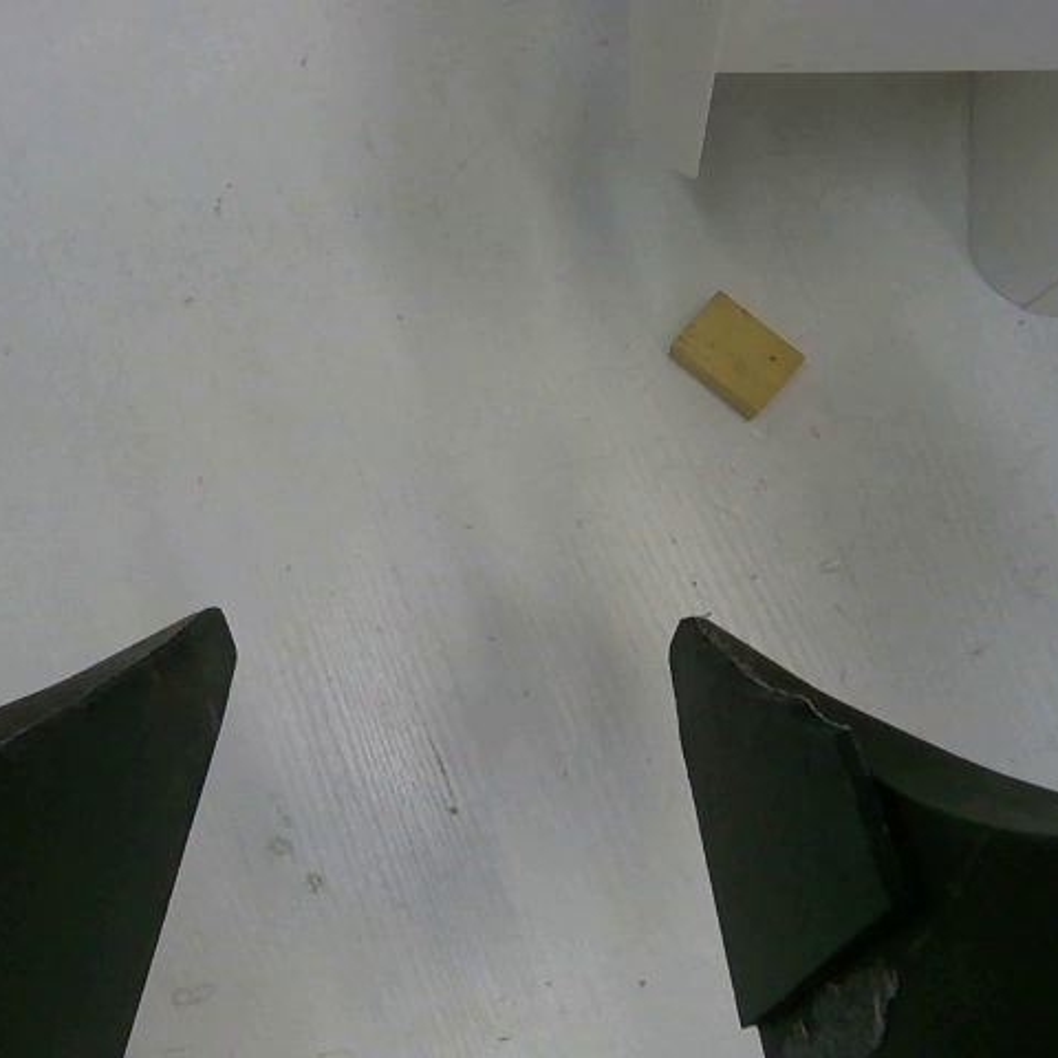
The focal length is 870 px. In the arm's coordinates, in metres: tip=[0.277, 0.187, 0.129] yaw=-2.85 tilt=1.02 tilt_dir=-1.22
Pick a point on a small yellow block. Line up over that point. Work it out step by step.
Small yellow block: at (728, 347)
Where the gripper would land: (501, 647)
Offset right in the picture ≈ 0.066 m
Offset up in the picture ≈ 0.087 m
Picture right, in the arm's axes = (cos(yaw), sin(yaw)) = (cos(-2.85), sin(-2.85)) = (-0.958, -0.287)
Picture up, in the arm's axes = (-sin(yaw), cos(yaw)) = (0.287, -0.958)
Move = offset right * picture right + offset up * picture up = 0.066 * (-0.958, -0.287) + 0.087 * (0.287, -0.958) = (-0.038, -0.102) m
Target = tip + move = (0.277, 0.187) + (-0.038, -0.102) = (0.239, 0.085) m
Length of the move = sqrt((-0.038)^2 + (-0.102)^2) = 0.109 m
Lined up to begin with (within 0.02 m)? 0.109 >= 0.02, so no
